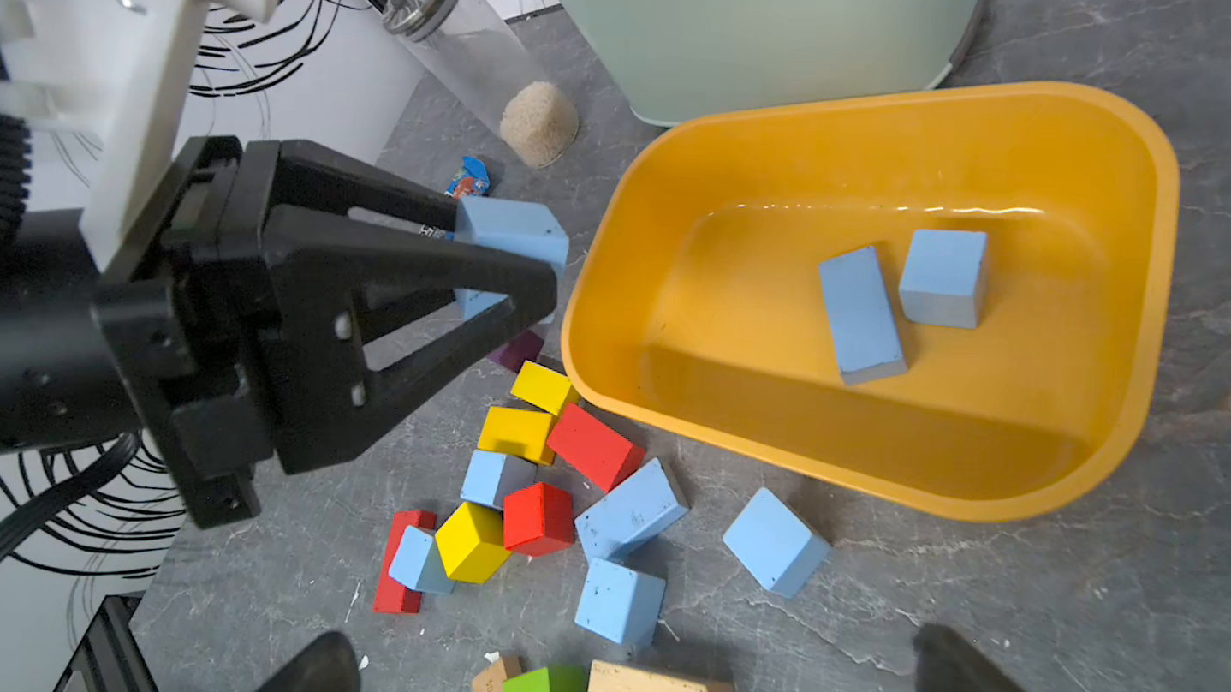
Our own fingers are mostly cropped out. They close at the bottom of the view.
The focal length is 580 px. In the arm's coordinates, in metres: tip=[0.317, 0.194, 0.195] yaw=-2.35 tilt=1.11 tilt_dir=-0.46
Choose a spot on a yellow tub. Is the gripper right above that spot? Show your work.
Yellow tub: at (693, 340)
Where the gripper would land: (878, 690)
Offset right in the picture ≈ -0.070 m
Offset up in the picture ≈ 0.167 m
Picture right, in the arm's axes = (cos(yaw), sin(yaw)) = (cos(-2.35), sin(-2.35)) = (-0.703, -0.711)
Picture up, in the arm's axes = (-sin(yaw), cos(yaw)) = (0.711, -0.703)
Move = offset right · picture right + offset up · picture up = -0.070 · (-0.703, -0.711) + 0.167 · (0.711, -0.703) = (0.168, -0.068) m
New position = tip + move = (0.317, 0.194) + (0.168, -0.068) = (0.485, 0.126) m
Distance to move = √(0.168² + (-0.068)²) = 0.181 m
Lined up (within 0.02 m)? 0.181 ≥ 0.02, so no
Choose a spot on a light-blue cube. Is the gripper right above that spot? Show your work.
Light-blue cube: at (774, 543)
Where the gripper would land: (878, 690)
Offset right in the picture ≈ -0.027 m
Offset up in the picture ≈ 0.050 m
Picture right, in the arm's axes = (cos(yaw), sin(yaw)) = (cos(-2.35), sin(-2.35)) = (-0.703, -0.711)
Picture up, in the arm's axes = (-sin(yaw), cos(yaw)) = (0.711, -0.703)
Move = offset right · picture right + offset up · picture up = -0.027 · (-0.703, -0.711) + 0.050 · (0.711, -0.703) = (0.055, -0.016) m
New position = tip + move = (0.317, 0.194) + (0.055, -0.016) = (0.372, 0.178) m
Distance to move = √(0.055² + (-0.016)²) = 0.057 m
Lined up (within 0.02 m)? 0.057 ≥ 0.02, so no
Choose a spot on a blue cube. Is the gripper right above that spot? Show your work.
Blue cube: at (620, 607)
Where the gripper would land: (878, 690)
Offset right in the picture ≈ -0.104 m
Offset up in the picture ≈ 0.030 m
Picture right, in the arm's axes = (cos(yaw), sin(yaw)) = (cos(-2.35), sin(-2.35)) = (-0.703, -0.711)
Picture up, in the arm's axes = (-sin(yaw), cos(yaw)) = (0.711, -0.703)
Move = offset right · picture right + offset up · picture up = -0.104 · (-0.703, -0.711) + 0.030 · (0.711, -0.703) = (0.094, 0.053) m
New position = tip + move = (0.317, 0.194) + (0.094, 0.053) = (0.411, 0.247) m
Distance to move = √(0.094² + 0.053²) = 0.108 m
Lined up (within 0.02 m)? 0.108 ≥ 0.02, so no
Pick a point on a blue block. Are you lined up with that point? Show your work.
Blue block: at (853, 283)
Where the gripper would land: (878, 690)
Offset right in the picture ≈ 0.026 m (measured in the arm's xy plane; from this camera angle, the point appears left of the landing spot)
Offset up in the picture ≈ 0.162 m
Picture right, in the arm's axes = (cos(yaw), sin(yaw)) = (cos(-2.35), sin(-2.35)) = (-0.703, -0.711)
Picture up, in the arm's axes = (-sin(yaw), cos(yaw)) = (0.711, -0.703)
Move = offset right · picture right + offset up · picture up = 0.026 · (-0.703, -0.711) + 0.162 · (0.711, -0.703) = (0.097, -0.132) m
New position = tip + move = (0.317, 0.194) + (0.097, -0.132) = (0.414, 0.062) m
Distance to move = √(0.097² + (-0.132)²) = 0.164 m
Lined up (within 0.02 m)? 0.164 ≥ 0.02, so no
